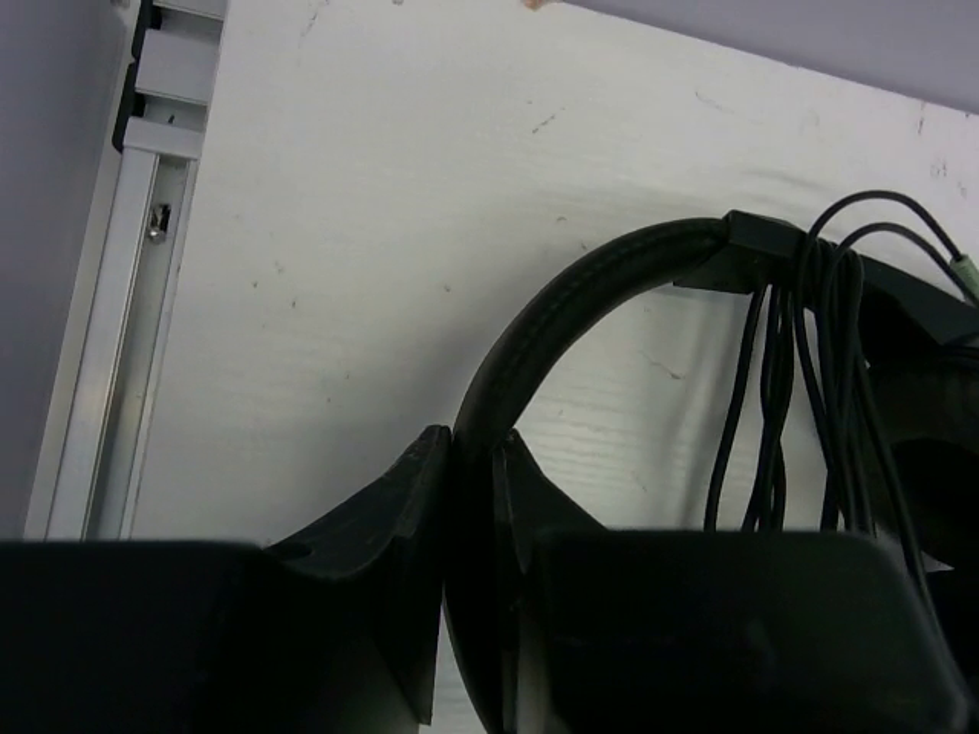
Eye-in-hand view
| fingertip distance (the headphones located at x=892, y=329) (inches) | 5 |
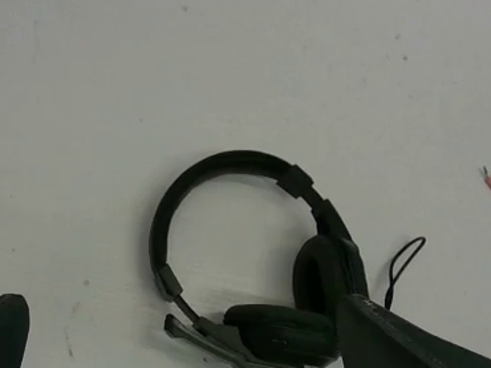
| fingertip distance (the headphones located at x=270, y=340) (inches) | 9 |
